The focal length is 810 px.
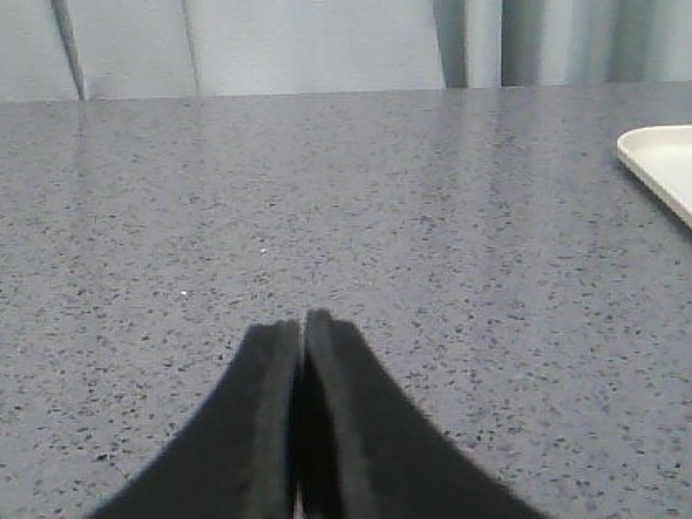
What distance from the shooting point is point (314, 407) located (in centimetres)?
10.5

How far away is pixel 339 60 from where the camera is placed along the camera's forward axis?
0.60 meters

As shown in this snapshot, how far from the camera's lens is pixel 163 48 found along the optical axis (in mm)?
586

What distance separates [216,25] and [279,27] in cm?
4.7

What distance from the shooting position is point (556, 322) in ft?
1.01

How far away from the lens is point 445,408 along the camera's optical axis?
261 mm

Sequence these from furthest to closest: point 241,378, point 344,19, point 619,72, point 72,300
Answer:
point 619,72 → point 344,19 → point 72,300 → point 241,378

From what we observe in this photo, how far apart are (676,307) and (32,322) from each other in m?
0.24

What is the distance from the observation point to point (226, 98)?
0.59 meters

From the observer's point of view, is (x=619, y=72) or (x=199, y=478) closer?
(x=199, y=478)

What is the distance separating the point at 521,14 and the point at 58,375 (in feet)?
1.54

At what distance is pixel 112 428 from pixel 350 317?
98 millimetres

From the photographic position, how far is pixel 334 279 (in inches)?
13.30

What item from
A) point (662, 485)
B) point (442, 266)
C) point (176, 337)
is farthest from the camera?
point (442, 266)

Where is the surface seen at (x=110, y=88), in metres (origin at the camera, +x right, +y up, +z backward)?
(-0.178, 0.128, -0.597)

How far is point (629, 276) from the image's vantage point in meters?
0.34

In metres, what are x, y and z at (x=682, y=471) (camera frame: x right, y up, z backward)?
(0.091, -0.057, -0.235)

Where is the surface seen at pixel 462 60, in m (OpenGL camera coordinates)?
(0.089, 0.153, -0.621)

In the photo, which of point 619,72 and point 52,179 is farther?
point 619,72

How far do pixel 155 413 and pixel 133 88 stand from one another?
15.60 inches

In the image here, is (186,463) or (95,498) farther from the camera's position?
(95,498)

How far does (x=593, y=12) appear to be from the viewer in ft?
2.04

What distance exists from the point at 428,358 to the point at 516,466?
0.06 meters
